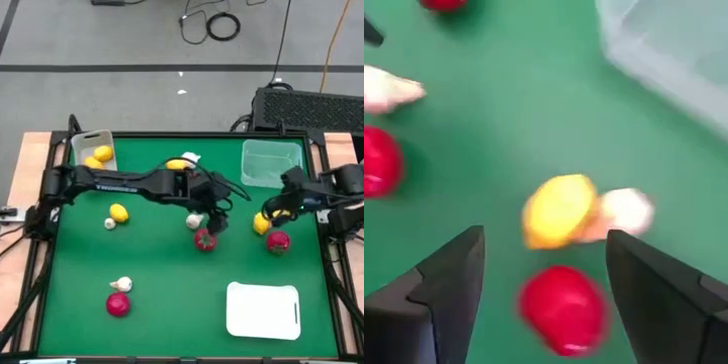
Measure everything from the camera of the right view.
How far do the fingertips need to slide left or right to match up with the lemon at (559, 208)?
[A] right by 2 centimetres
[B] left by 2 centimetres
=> A
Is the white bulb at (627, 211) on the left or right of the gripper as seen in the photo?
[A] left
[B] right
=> B
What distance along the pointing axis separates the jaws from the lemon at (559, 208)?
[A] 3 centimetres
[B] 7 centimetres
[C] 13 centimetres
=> C
